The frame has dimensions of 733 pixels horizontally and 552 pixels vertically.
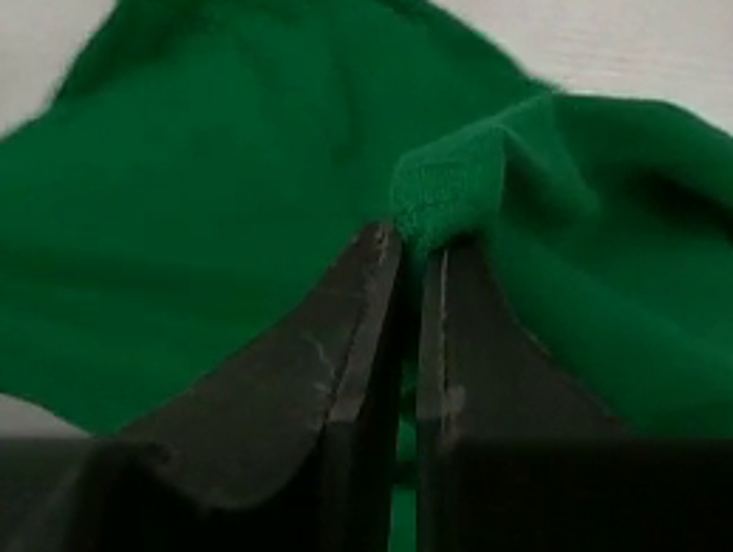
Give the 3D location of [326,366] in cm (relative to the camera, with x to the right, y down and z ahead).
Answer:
(-0.3, 0.8, 9.9)

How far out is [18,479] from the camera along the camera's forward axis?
1.42 inches

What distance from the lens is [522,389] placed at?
92mm

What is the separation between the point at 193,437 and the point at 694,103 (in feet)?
1.154

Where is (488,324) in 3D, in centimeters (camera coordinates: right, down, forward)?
(1.2, 0.5, 10.8)

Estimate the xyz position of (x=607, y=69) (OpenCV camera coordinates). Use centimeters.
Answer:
(9.1, -7.8, 40.8)

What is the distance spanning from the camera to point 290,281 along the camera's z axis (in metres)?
0.321

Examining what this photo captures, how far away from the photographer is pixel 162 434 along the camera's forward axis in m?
0.084

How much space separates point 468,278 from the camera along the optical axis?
0.123m

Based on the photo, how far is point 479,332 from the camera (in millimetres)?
106

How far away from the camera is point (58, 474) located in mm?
37

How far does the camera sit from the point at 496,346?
0.335 feet

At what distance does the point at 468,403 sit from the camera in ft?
0.295
